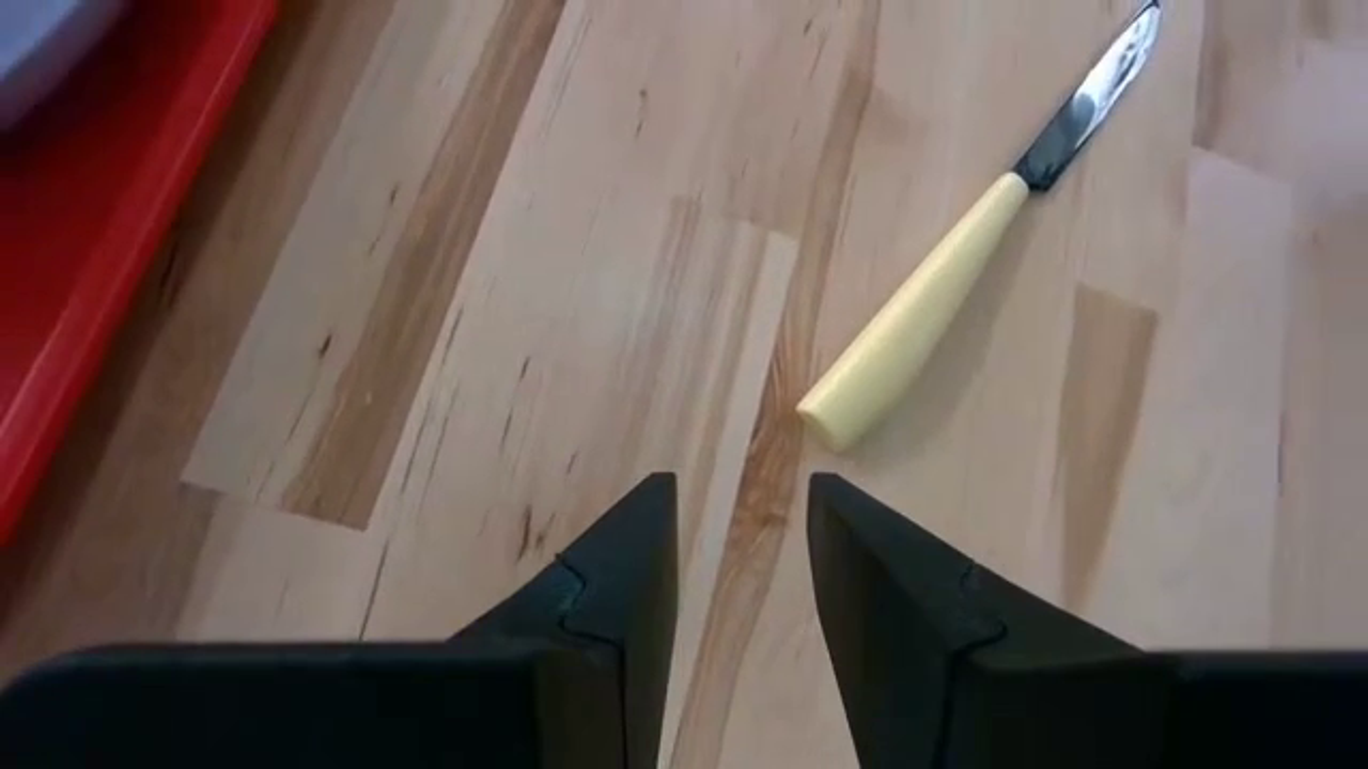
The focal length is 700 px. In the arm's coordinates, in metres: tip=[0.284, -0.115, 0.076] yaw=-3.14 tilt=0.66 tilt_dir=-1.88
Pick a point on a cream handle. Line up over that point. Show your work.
Cream handle: pixel (858, 391)
Where the gripper would land: (662, 542)
Error right in the picture: about 0.050 m
Error up in the picture: about 0.039 m
Picture right, in the arm's axes = (cos(yaw), sin(yaw)) = (cos(-3.14), sin(-3.14)) = (-1.000, -0.002)
Picture up, in the arm's axes = (-sin(yaw), cos(yaw)) = (0.002, -1.000)
Move = error right * picture right + error up * picture up = 0.050 * (-1.000, -0.002) + 0.039 * (0.002, -1.000) = (-0.050, -0.039) m
Target = tip + move = (0.284, -0.115) + (-0.050, -0.039) = (0.234, -0.154) m
Distance to move = sqrt((-0.050)^2 + (-0.039)^2) = 0.063 m
Already lined up (within 0.02 m)? 0.063 >= 0.02, so no
